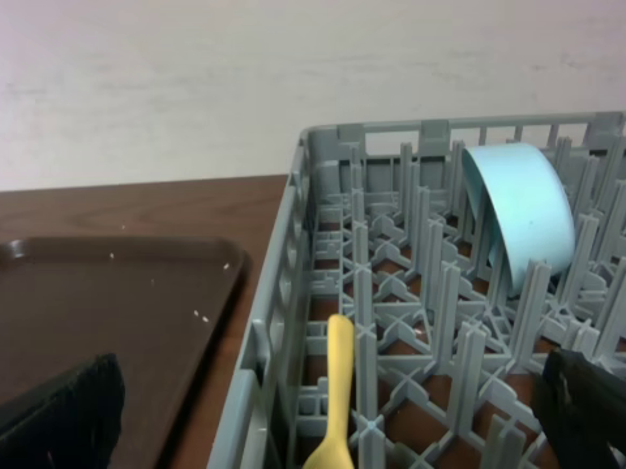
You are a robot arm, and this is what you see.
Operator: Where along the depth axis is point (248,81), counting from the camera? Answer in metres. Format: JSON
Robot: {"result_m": 0.553}
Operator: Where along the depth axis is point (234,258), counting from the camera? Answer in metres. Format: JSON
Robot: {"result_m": 0.437}
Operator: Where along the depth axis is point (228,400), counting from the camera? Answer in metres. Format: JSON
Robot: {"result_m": 0.175}
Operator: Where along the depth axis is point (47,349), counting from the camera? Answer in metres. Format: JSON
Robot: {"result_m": 0.346}
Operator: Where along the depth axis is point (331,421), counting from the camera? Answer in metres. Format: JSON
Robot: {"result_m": 0.244}
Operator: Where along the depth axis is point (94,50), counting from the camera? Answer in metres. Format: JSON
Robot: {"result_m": 0.544}
